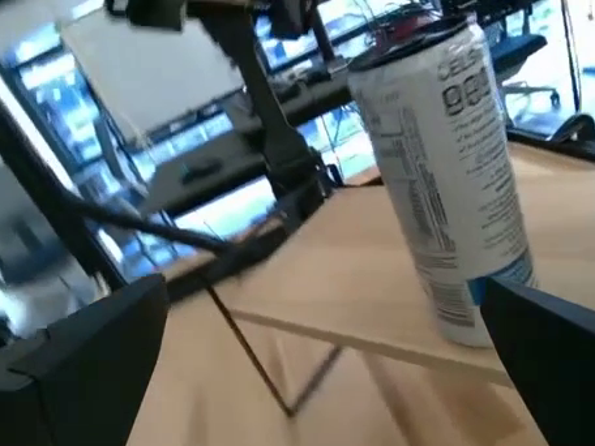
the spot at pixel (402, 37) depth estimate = 170 millimetres
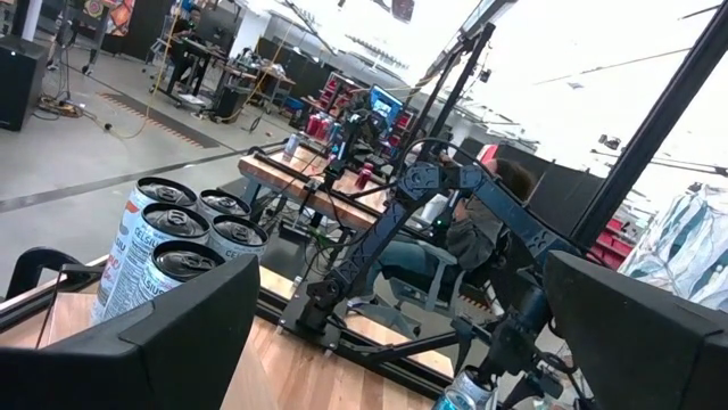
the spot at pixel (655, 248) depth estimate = 2272 millimetres
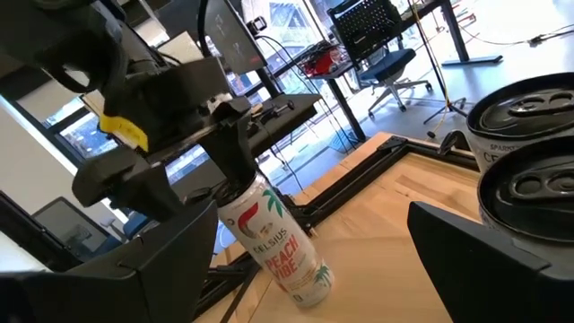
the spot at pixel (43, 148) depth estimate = 2890 millimetres
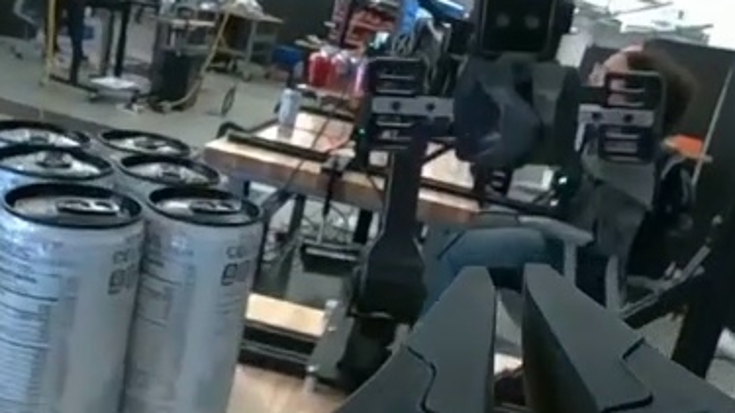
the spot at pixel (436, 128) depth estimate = 395 millimetres
